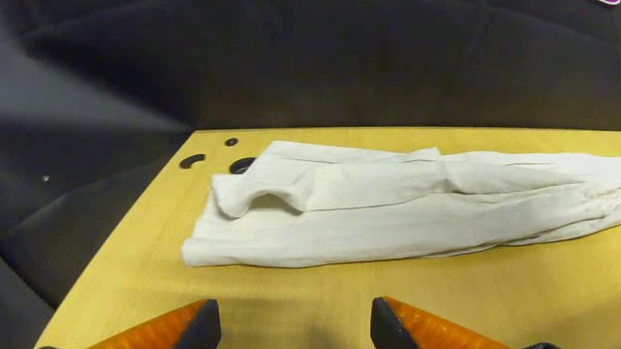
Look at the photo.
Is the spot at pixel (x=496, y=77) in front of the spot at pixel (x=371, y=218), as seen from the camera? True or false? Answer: False.
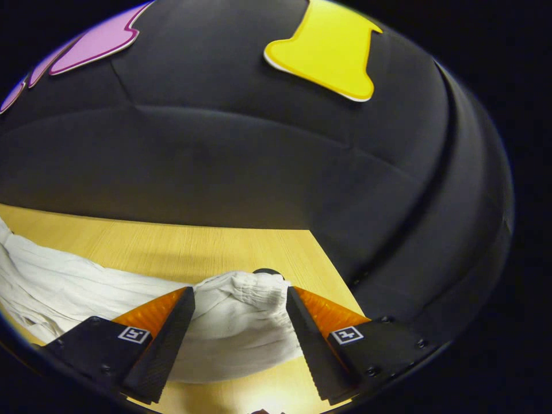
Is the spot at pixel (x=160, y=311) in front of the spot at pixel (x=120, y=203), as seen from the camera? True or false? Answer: True.
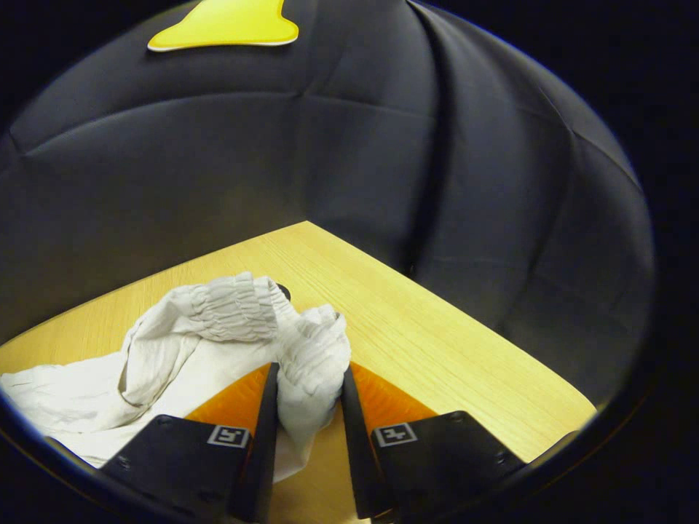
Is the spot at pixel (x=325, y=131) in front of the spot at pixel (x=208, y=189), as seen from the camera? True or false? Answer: False.
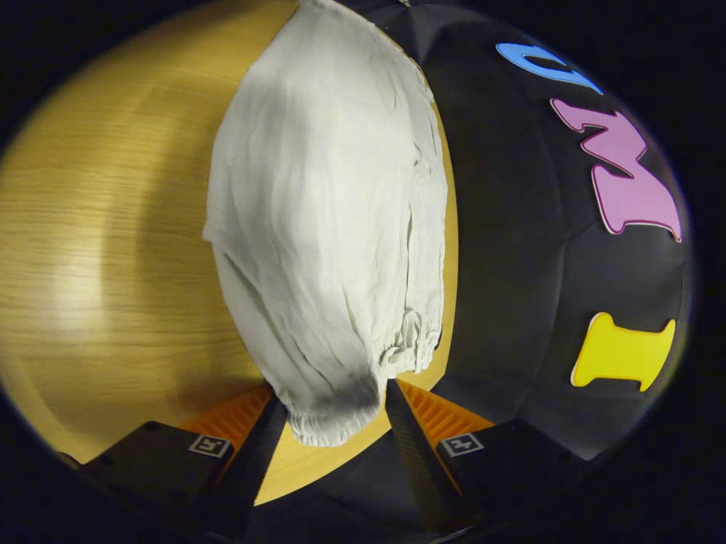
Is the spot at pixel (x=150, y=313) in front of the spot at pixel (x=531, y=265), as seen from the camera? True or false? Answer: True.
